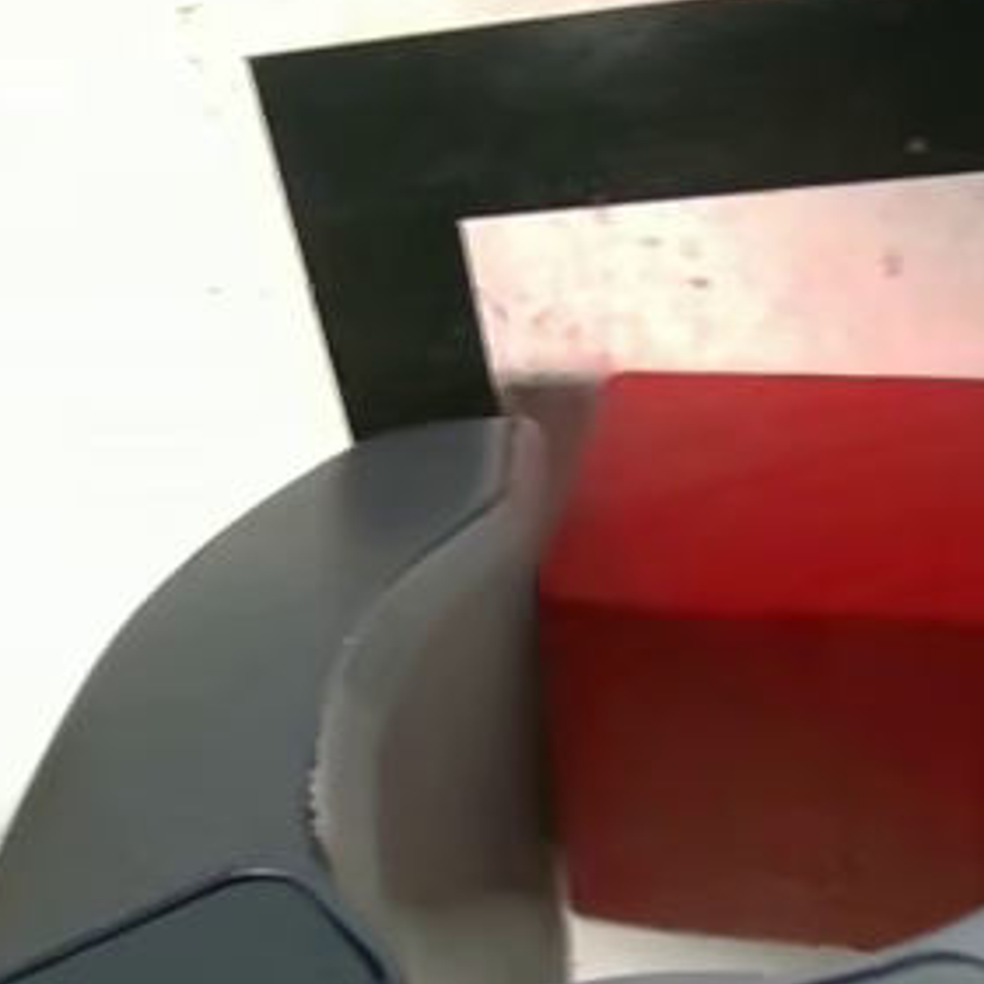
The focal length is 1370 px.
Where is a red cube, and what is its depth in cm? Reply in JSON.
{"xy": [786, 579], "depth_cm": 11.2}
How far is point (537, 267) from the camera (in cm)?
13.9
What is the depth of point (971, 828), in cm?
11.6
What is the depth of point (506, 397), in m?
0.149
